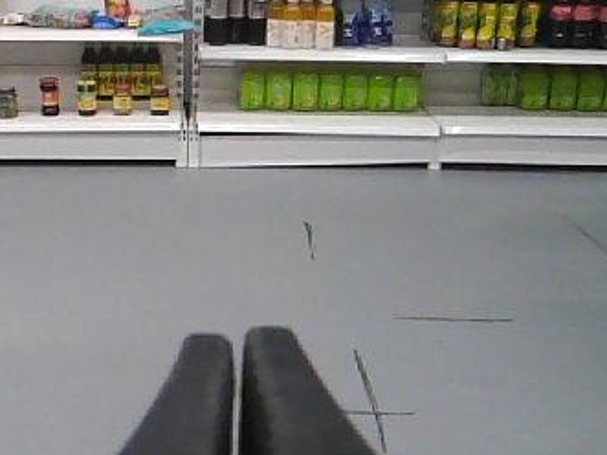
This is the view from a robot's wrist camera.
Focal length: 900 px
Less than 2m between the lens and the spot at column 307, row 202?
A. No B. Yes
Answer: A
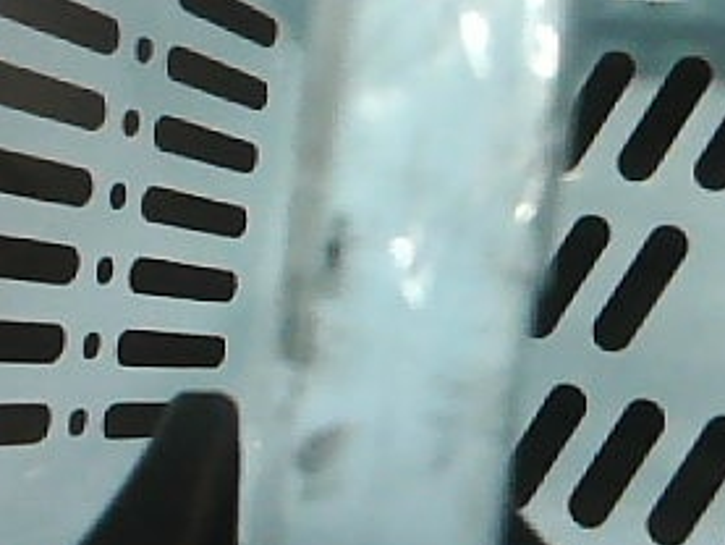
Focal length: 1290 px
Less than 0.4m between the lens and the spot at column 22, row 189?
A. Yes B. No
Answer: A
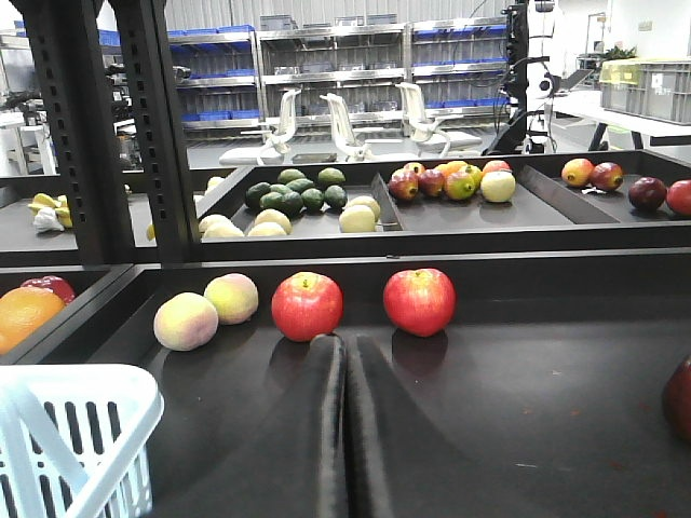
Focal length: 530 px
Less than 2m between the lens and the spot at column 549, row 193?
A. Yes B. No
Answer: A
